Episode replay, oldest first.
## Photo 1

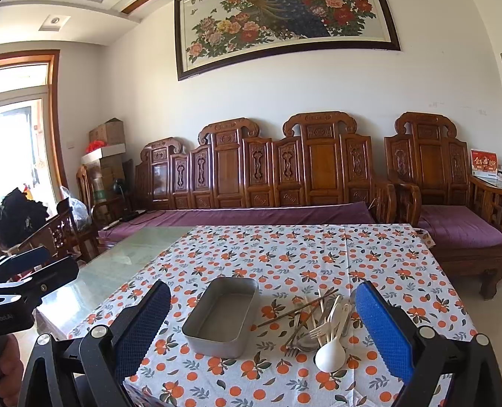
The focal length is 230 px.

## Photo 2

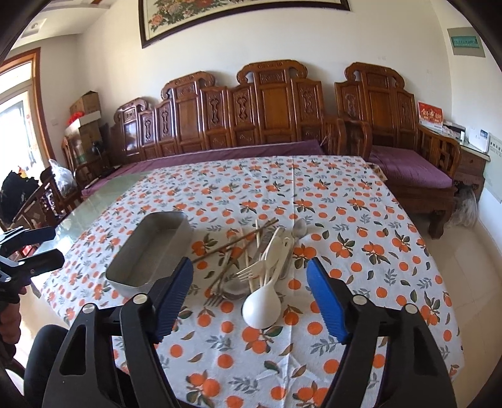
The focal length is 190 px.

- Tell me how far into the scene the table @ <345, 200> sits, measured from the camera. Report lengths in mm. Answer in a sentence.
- The distance from the camera to the table @ <345, 200> is 454 mm.
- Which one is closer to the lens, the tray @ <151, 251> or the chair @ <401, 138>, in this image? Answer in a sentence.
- Of the tray @ <151, 251> and the chair @ <401, 138>, the lower depth value goes to the tray.
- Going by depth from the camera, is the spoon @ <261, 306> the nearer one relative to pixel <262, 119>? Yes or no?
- Yes
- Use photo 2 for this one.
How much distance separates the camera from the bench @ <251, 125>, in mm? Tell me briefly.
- The bench @ <251, 125> appears at a camera distance of 1331 mm.
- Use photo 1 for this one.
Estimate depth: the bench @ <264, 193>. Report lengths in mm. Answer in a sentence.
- Looking through the camera, the bench @ <264, 193> is about 1661 mm away.
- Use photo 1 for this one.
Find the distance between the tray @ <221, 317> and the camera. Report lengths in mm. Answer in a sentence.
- Along the camera's viewing axis, the tray @ <221, 317> is 484 mm out.
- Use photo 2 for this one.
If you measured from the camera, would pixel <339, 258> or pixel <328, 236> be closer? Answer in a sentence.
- In the comparison between pixel <339, 258> and pixel <328, 236>, the closer to the camera is pixel <339, 258>.
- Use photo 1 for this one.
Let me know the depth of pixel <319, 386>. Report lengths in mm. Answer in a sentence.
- From where the picture was taken, pixel <319, 386> is about 273 mm away.
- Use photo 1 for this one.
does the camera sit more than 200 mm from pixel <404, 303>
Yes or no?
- Yes
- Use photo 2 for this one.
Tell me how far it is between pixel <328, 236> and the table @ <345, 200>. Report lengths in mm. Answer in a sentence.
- Pixel <328, 236> and the table @ <345, 200> sit about 149 mm from each other.
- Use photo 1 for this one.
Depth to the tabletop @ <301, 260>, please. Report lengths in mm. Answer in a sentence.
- Seen from the camera, the tabletop @ <301, 260> lies at a depth of 684 mm.
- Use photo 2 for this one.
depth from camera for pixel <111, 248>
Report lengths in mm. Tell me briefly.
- The picture puts pixel <111, 248> at a depth of 419 mm.
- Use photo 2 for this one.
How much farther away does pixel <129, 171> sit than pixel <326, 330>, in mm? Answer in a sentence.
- The difference in camera distance, pixel <129, 171> minus pixel <326, 330>, is 1175 mm.
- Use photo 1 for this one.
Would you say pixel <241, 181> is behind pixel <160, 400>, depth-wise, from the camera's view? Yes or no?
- Yes
